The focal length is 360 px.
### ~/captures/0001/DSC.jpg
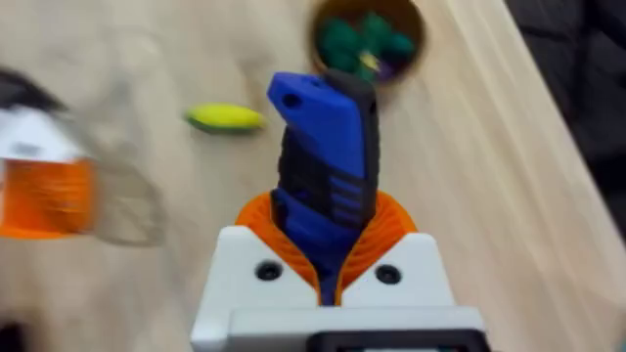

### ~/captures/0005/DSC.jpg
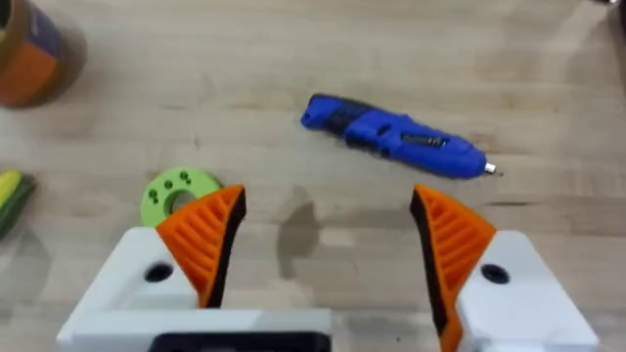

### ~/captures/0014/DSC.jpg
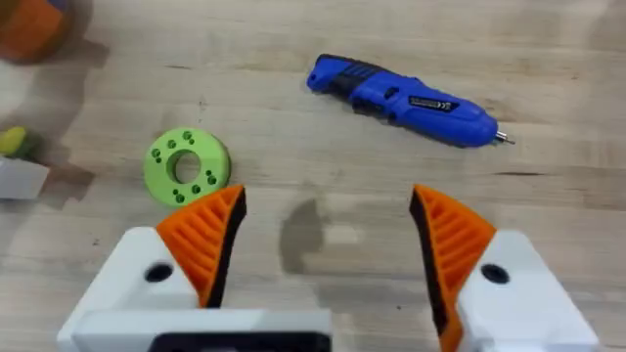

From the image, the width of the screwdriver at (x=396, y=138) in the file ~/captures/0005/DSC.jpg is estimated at 5.0 centimetres.
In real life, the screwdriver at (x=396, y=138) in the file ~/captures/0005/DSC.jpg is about 23.0 centimetres long.
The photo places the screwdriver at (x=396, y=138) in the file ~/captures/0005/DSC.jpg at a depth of 37.9 centimetres.
